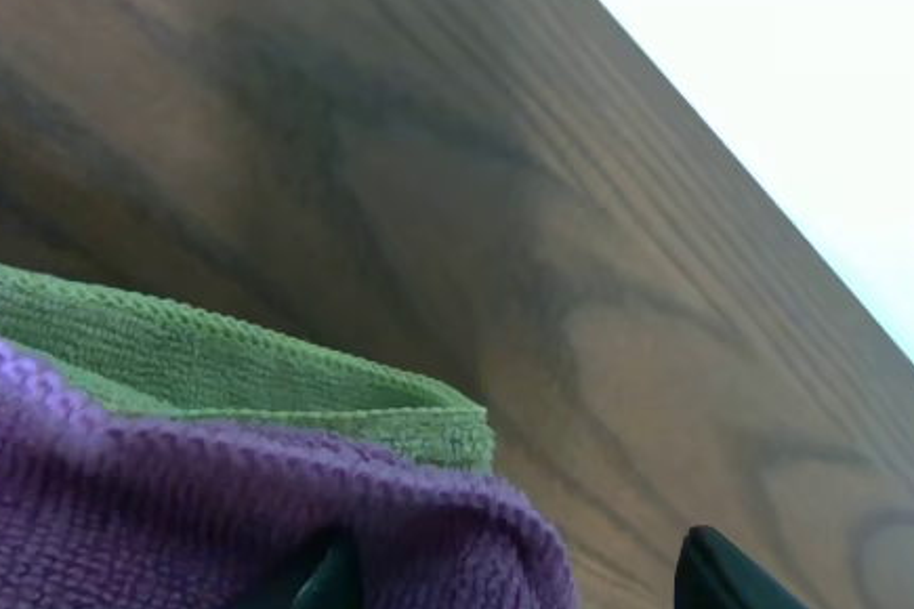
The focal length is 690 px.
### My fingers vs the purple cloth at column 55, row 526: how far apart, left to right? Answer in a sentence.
Measured left/right from the fingertips, the purple cloth at column 55, row 526 sits 6 centimetres left.

